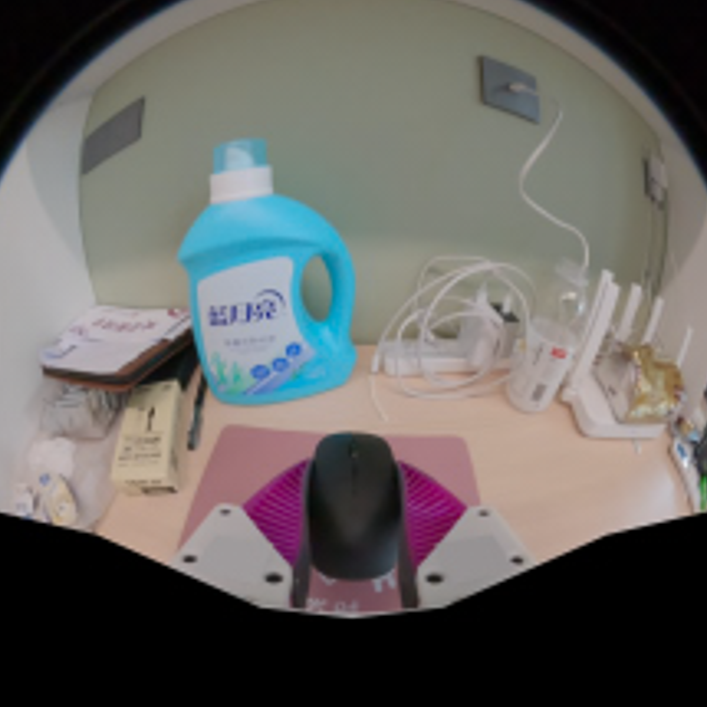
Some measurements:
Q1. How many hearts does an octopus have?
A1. Three hearts

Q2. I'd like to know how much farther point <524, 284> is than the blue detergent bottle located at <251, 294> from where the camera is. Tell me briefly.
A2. 10.7 cm.

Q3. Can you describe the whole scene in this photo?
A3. A cluttered pale wooden desk stands against a greenish wall, seen through a wide, rounded lens. Various household items, papers and coiled cables are spread along the back and sides. In the foreground, the gripper's purple ribbed fingers are around a dark computer mouse.

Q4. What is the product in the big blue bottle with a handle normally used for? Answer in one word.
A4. Laundry

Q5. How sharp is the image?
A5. Rather soft and slightly blurry

